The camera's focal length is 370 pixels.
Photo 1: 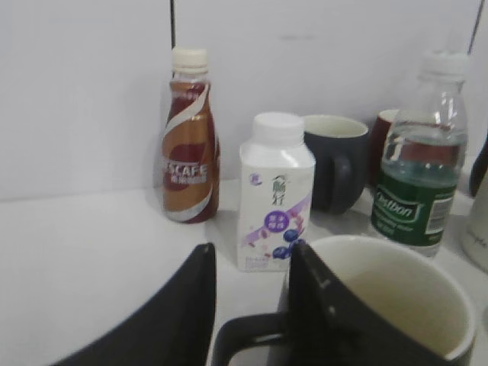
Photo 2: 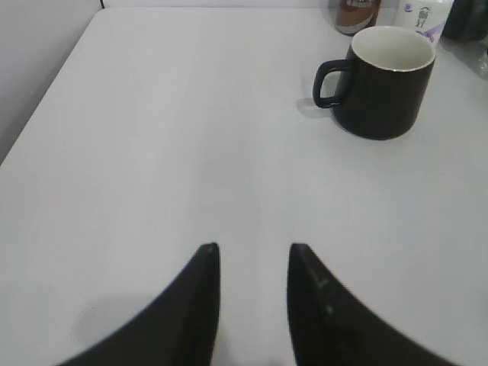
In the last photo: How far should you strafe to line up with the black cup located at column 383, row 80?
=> Right by 0.127m.
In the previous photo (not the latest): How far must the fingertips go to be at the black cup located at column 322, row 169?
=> 0.261m.
